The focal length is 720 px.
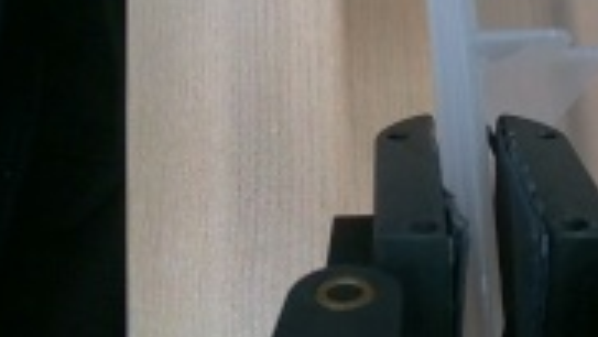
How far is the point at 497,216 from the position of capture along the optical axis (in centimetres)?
8.6

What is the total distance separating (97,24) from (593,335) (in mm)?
220

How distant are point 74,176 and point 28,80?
1.30 inches

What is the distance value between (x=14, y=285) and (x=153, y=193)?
0.224 ft

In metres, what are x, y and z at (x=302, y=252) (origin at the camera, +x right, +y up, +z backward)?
(0.001, -0.021, -0.186)

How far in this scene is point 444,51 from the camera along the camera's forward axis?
0.256 ft

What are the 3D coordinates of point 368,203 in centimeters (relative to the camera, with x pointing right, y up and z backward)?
(1.8, -0.9, -18.3)

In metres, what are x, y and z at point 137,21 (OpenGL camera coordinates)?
(-0.043, 0.040, -0.202)

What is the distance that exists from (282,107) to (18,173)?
0.292 feet

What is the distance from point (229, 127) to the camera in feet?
0.635

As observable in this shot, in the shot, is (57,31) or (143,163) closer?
(143,163)

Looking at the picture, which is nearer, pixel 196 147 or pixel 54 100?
pixel 196 147

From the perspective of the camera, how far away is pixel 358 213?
0.183 meters

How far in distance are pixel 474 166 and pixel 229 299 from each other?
11.7 centimetres

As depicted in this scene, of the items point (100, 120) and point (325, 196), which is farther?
point (100, 120)

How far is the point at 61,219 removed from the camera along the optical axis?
0.241 m

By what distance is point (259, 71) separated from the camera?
19.4 centimetres

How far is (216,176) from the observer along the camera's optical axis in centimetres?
19.3

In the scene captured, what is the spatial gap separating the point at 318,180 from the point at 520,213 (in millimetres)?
111

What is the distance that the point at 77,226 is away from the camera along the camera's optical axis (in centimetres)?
24.5

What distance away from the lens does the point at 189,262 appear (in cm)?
19.1

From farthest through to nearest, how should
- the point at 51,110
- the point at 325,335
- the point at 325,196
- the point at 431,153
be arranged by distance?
the point at 51,110, the point at 325,196, the point at 431,153, the point at 325,335

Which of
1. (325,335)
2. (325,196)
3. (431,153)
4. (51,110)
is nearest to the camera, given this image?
(325,335)
